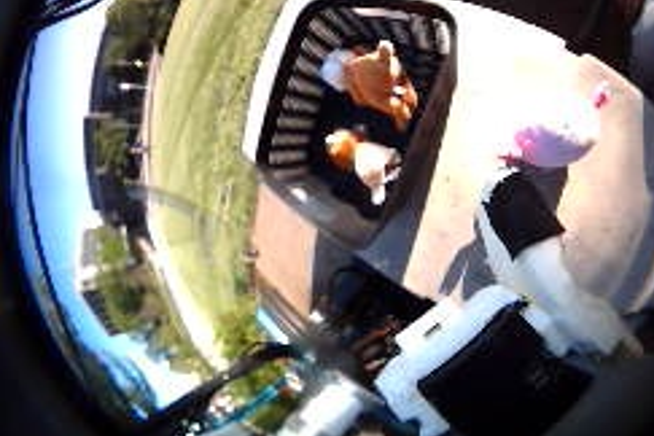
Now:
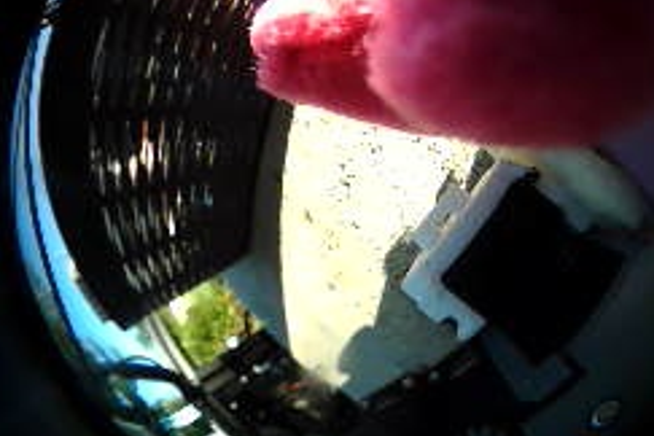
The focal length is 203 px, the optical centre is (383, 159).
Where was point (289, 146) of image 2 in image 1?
[442, 156]
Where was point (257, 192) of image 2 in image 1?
[418, 175]
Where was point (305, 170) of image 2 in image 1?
[449, 164]
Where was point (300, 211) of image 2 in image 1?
[444, 179]
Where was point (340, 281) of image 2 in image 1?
[459, 204]
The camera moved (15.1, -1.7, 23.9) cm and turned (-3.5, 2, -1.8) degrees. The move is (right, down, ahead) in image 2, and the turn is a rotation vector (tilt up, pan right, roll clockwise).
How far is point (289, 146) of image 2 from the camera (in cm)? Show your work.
Match in image 1: (442, 156)
Lens distortion: small
Corrected for the turn = (442, 156) rotated by (3.5, -2, 1.8) degrees = (435, 145)
Disparity in x = 435 − 289 = 146 px
Pixels from centre = 435 − 383 = 52 px
Depth = (focal length × move right − pixels from centre × move ahead) / disparity = (203 × 15.1 − 52 × 23.9) / 146 = (3065.3 − 1242.8) / 146 = 1822.5 / 146 = 12.5 cm
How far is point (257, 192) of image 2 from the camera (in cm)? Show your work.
Match in image 1: (418, 175)
Lens distortion: too large to triangulate
Depth by eye ≈ 14.3 cm
